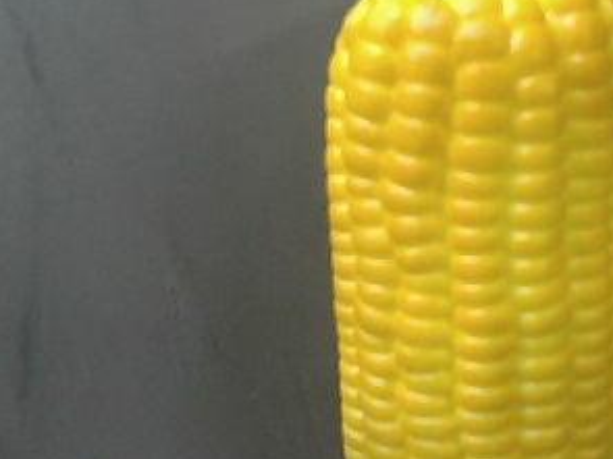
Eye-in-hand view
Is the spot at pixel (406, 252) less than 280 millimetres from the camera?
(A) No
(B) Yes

B

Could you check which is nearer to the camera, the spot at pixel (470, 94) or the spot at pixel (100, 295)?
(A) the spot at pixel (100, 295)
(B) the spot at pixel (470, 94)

B

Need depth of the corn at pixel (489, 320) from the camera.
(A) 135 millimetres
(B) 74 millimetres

A

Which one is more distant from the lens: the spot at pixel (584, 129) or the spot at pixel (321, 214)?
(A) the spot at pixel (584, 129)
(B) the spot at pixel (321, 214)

B

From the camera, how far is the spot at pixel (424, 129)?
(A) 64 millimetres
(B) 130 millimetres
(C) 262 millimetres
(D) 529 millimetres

B

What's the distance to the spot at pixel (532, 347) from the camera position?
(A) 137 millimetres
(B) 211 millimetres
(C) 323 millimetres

A

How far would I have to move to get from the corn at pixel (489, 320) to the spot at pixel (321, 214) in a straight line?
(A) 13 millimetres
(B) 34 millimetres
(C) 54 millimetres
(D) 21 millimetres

C

